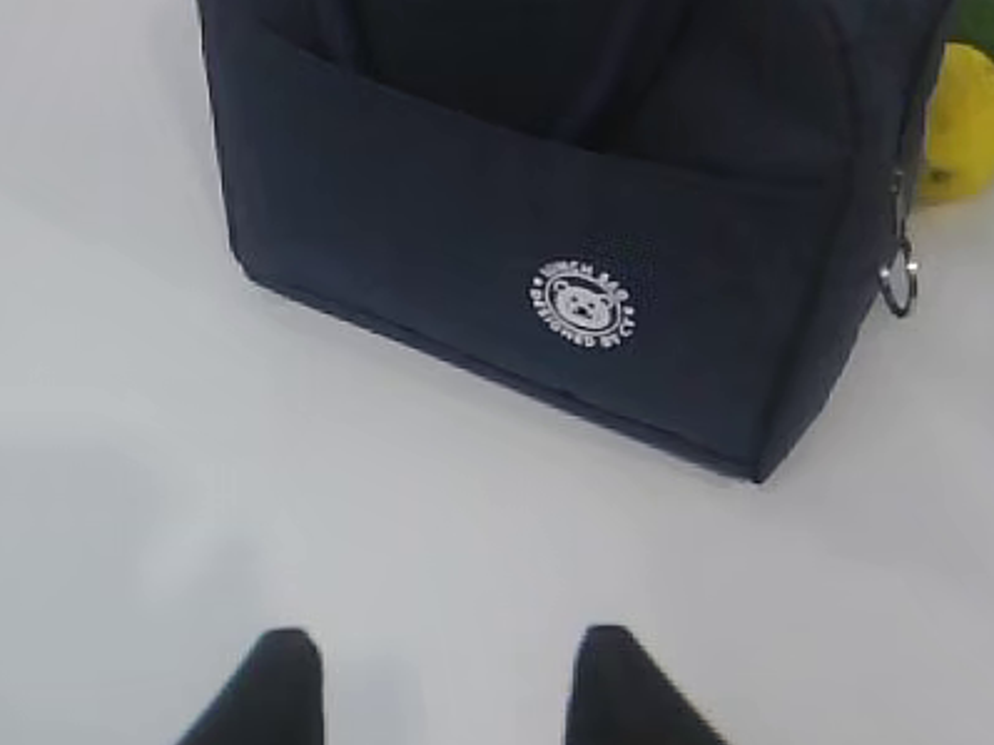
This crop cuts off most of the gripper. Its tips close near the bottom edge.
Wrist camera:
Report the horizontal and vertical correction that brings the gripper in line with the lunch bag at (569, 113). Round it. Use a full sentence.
Depth aside, aligning with the lunch bag at (569, 113) needs a move of 4 cm to the right and 2 cm up.

